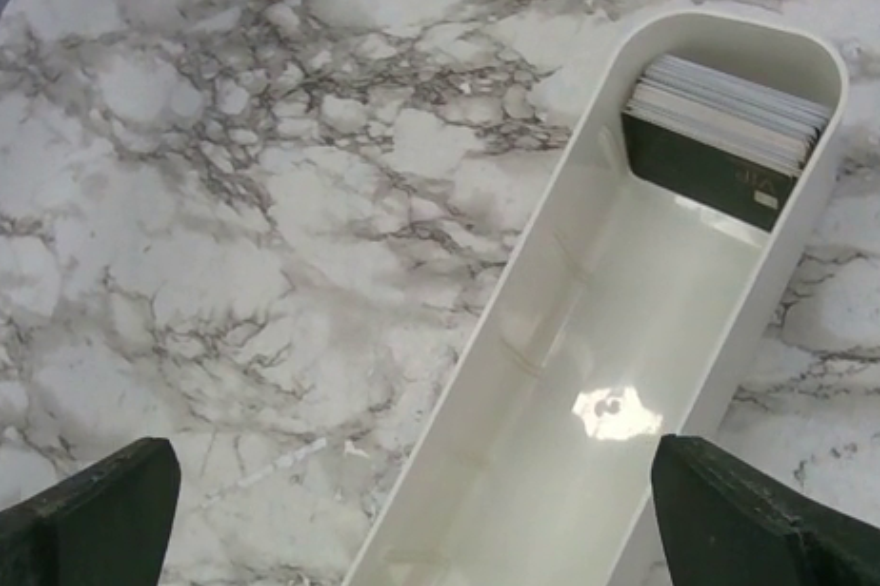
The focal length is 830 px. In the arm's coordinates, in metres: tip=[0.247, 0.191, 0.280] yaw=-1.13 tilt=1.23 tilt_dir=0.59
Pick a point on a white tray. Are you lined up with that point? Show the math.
White tray: at (511, 546)
Where the gripper would land if lowered straight down: (621, 541)
Error right in the image ≈ -0.071 m
Error up in the image ≈ 0.007 m
Image right, in the arm's axes = (cos(yaw), sin(yaw)) = (cos(-1.13), sin(-1.13)) = (0.427, -0.904)
Image up, in the arm's axes = (-sin(yaw), cos(yaw)) = (0.904, 0.427)
Move = error right × image right + error up × image up = -0.071 × (0.427, -0.904) + 0.007 × (0.904, 0.427) = (-0.024, 0.067) m
Target = tip + move = (0.247, 0.191) + (-0.024, 0.067) = (0.223, 0.258) m
Length of the move = √((-0.024)² + 0.067²) = 0.071 m
Lined up (within 0.02 m)? 0.071 ≥ 0.02, so no
